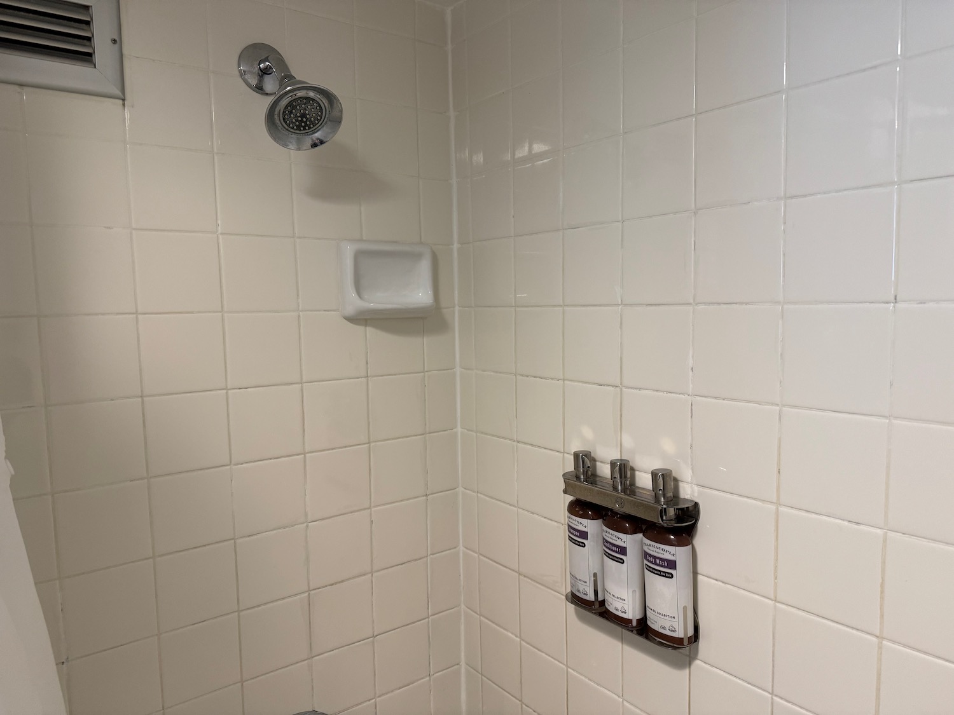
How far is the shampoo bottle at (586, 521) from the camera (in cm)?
112.6
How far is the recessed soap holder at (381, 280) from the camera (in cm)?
139.2
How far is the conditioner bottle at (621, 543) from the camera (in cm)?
105.3
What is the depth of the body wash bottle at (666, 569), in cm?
98.9
